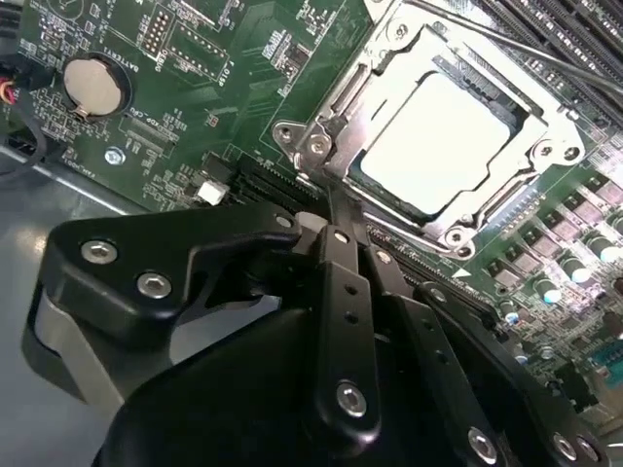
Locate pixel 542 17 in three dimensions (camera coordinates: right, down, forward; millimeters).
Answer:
(75, -69, 123)

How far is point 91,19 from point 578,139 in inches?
7.16

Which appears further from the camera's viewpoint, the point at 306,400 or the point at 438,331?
the point at 438,331

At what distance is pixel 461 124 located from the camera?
0.136 m

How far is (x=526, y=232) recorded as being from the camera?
0.551ft

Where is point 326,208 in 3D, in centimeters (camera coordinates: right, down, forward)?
(0.6, -0.9, 14.8)

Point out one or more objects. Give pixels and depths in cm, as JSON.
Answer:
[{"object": "green motherboard", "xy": [225, 88], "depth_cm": 14.2}, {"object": "cpu", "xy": [438, 146], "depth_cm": 14.1}]

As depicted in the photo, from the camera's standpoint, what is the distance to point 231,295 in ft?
0.345

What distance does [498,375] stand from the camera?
9.4 centimetres

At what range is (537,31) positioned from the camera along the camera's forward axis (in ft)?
0.412

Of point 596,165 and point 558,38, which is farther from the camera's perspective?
point 596,165

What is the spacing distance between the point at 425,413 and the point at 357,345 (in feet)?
0.057

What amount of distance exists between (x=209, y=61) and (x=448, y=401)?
0.424 feet

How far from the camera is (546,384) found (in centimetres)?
22.0

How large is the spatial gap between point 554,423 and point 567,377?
158 millimetres

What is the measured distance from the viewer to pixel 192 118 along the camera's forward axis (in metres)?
0.148

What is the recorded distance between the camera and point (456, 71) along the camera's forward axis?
0.131 meters

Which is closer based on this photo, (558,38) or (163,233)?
(163,233)
